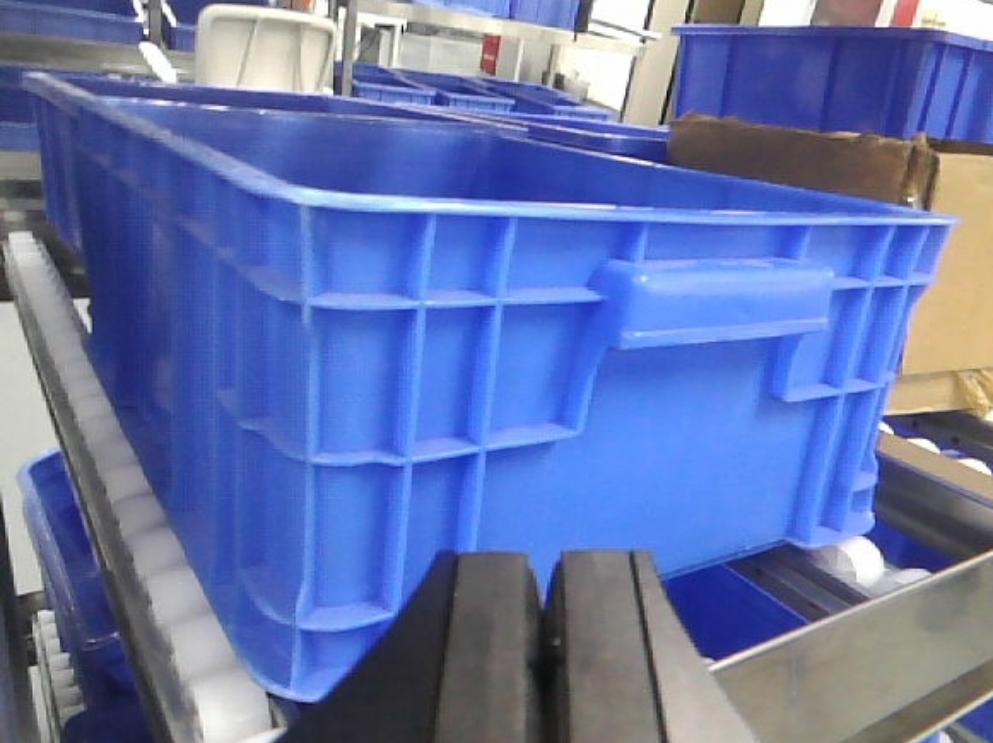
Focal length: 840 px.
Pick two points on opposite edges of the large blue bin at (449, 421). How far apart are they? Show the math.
Physical span ≈ 44.9 cm
Opposite edges: (94, 363), (873, 491)
Span in the image = sqrt((873 - 94)^2 + (491 - 363)^2) = 789 px
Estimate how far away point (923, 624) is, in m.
0.377
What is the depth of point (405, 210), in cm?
23.5
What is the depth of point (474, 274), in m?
0.259
